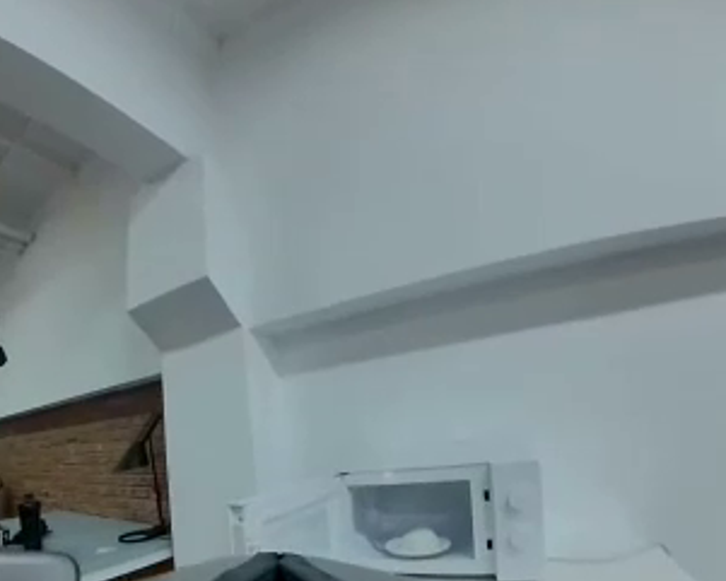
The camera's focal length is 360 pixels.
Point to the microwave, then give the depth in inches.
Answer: [437, 519], 31.4 in
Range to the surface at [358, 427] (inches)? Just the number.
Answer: 43.4
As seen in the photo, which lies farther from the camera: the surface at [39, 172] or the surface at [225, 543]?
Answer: surface at [39, 172]
